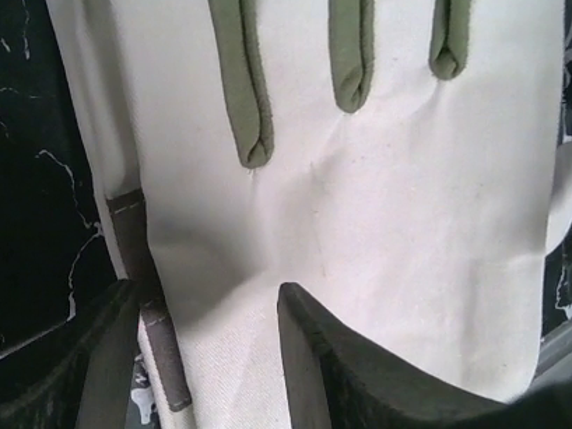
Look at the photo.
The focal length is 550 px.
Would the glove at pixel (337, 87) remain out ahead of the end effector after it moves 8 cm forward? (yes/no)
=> no
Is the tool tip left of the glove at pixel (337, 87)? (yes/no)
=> yes
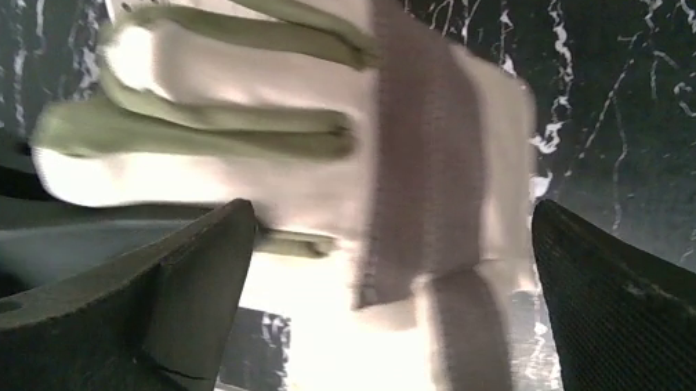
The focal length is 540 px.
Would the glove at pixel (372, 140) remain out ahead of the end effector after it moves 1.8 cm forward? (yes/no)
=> yes
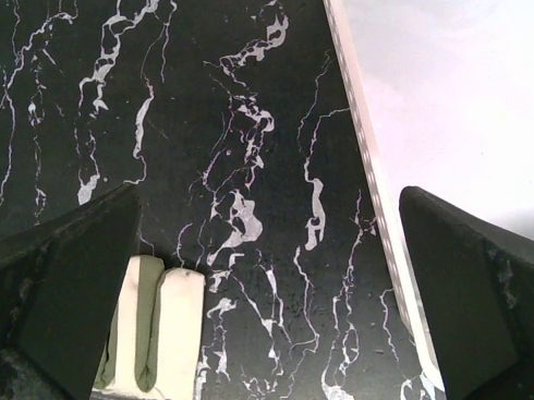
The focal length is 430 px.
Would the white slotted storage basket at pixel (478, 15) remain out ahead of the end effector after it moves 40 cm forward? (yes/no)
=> no
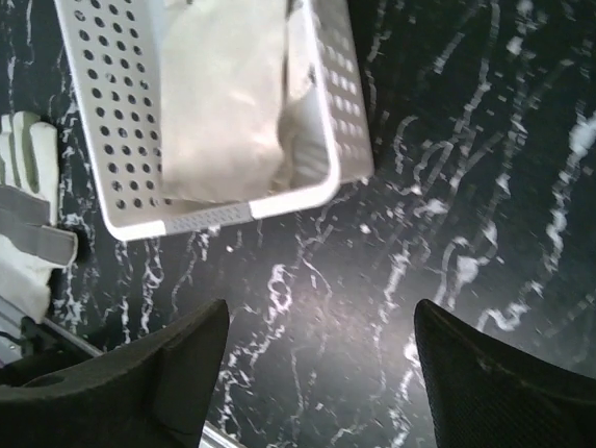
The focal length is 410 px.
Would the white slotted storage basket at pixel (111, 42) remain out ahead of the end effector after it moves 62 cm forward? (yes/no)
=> no
